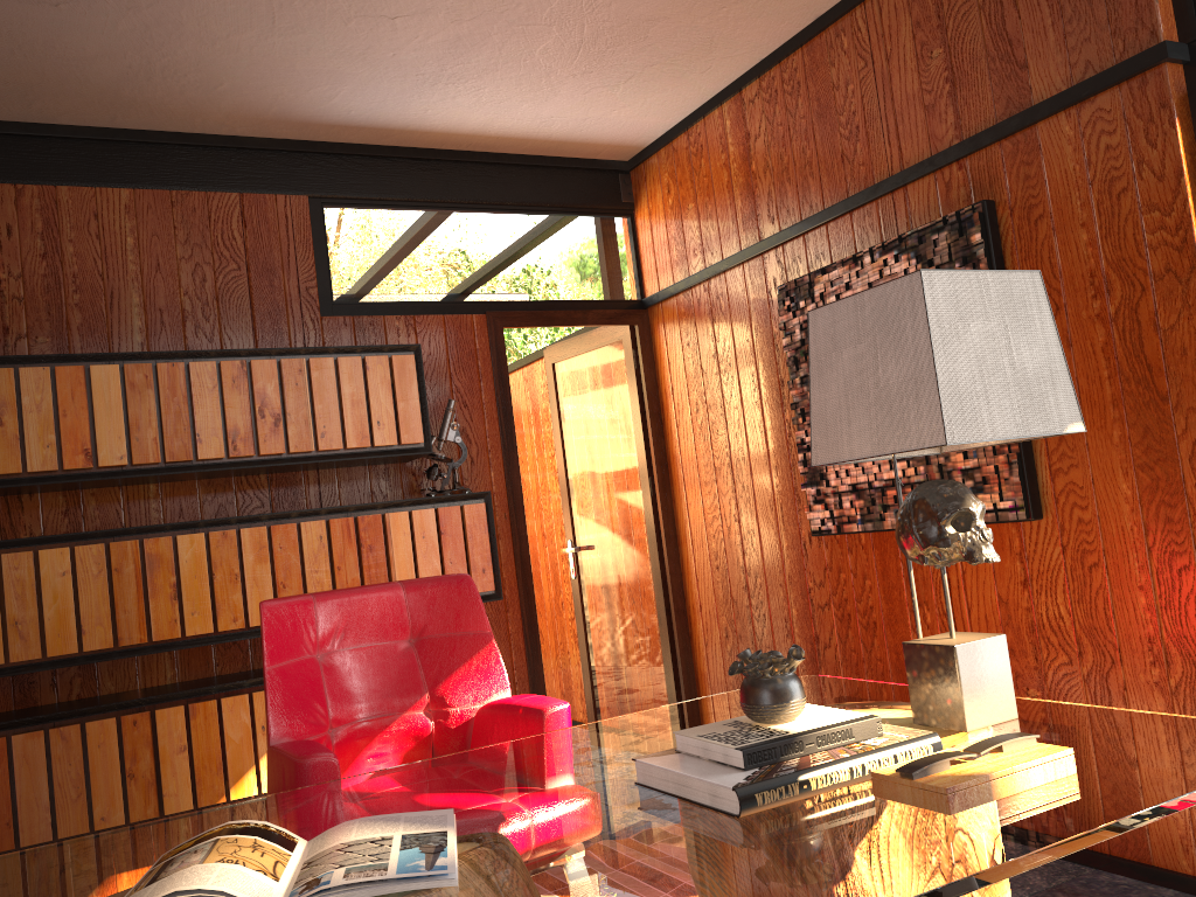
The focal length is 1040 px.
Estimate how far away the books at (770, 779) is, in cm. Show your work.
Edges: (639, 783), (942, 746)
Actual span ≈ 46.1 cm
Span in pixels = √((942 - 639)² + (783 - 746)²) = 305 px
Depth = focal length × actual span / span in pixels = 1040 × 46.1 / 305 = 157.2 cm
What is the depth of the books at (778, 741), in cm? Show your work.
Edges: (688, 754), (876, 716)
Actual span ≈ 29.3 cm
Span in pixels = √((876 - 688)² + (754 - 716)²) = 192 px
Depth = focal length × actual span / span in pixels = 1040 × 29.3 / 192 = 158.7 cm
